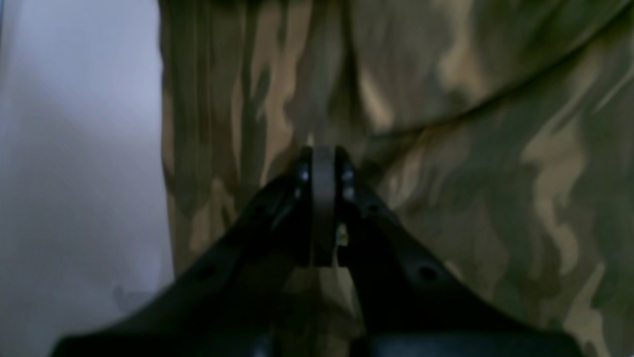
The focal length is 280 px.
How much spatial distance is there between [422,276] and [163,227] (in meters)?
0.140

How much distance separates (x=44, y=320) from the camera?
0.189 metres

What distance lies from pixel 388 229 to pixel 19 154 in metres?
0.219

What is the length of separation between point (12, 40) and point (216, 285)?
0.664 feet

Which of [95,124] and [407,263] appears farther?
[95,124]

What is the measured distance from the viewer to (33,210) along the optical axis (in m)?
0.172

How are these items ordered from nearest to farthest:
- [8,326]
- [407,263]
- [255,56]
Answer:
[407,263], [255,56], [8,326]

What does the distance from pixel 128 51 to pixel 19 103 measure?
0.273ft

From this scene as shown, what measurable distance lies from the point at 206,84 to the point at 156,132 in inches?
1.41

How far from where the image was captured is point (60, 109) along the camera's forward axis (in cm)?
15.4

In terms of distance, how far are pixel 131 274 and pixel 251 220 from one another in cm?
12.8

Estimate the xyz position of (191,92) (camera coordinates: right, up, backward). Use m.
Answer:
(-0.062, 0.042, -0.139)

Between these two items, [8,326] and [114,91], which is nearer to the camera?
[114,91]

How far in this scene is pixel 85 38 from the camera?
144 millimetres

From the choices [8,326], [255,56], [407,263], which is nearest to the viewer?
[407,263]

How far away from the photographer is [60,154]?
0.159 metres

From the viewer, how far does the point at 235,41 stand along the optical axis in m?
0.134

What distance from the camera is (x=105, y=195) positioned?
0.515ft

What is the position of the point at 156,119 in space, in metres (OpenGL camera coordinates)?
(-0.081, 0.030, -0.142)

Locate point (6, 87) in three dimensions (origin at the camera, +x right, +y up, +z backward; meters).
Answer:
(-0.180, 0.053, -0.161)

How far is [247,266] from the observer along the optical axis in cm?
6.8

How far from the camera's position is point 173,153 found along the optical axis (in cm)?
14.5

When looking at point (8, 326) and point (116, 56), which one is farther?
point (8, 326)
